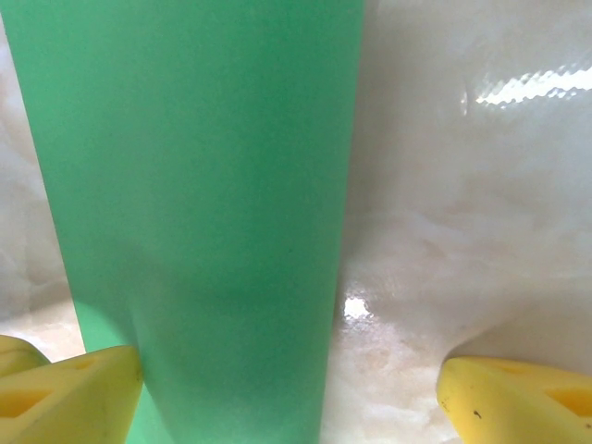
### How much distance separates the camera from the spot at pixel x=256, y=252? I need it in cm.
About 7.5 centimeters.

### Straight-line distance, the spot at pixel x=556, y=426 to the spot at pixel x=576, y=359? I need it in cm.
3.0 centimeters

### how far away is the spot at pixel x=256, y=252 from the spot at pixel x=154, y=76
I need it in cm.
roughly 3.8 centimeters

